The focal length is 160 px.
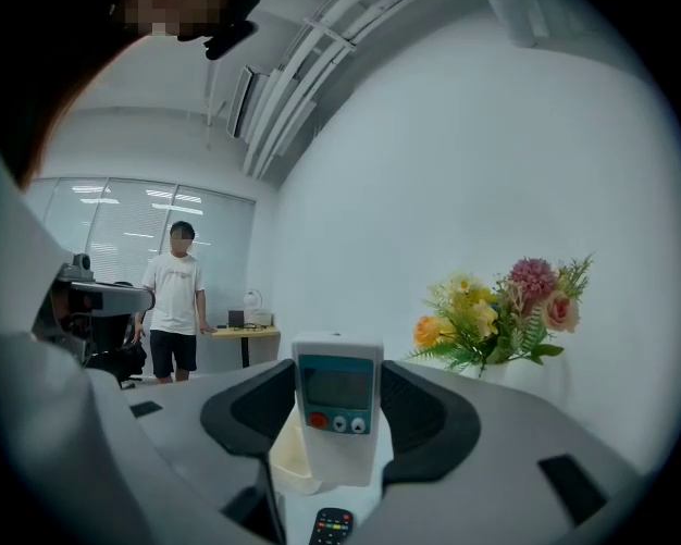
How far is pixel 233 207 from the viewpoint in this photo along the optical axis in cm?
186.2

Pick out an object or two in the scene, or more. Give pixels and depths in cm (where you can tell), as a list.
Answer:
- black remote (331, 531)
- person (174, 300)
- small desk (244, 335): 130.1 cm
- white remote control (337, 411): 7.8 cm

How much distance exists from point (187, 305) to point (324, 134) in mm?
1895

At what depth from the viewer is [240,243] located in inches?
74.53

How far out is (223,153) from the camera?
69.15 inches

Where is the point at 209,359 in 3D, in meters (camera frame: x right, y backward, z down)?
(-1.501, -1.433, 0.984)

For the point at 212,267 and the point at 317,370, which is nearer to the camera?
the point at 317,370

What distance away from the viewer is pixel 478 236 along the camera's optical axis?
0.36 m

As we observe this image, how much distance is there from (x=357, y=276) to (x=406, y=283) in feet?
0.80

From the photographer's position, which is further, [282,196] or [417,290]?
[282,196]

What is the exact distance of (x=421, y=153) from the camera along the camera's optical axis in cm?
51.2

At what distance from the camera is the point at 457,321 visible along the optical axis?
7.64 inches

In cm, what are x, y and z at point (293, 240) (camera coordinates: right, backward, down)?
(-42.2, -142.4, -28.3)

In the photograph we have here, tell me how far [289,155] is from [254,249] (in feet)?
5.04

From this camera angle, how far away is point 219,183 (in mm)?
1735

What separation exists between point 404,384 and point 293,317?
50.24 inches

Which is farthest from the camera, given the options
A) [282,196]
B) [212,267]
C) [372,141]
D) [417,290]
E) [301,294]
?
[282,196]

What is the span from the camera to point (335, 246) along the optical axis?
887 mm
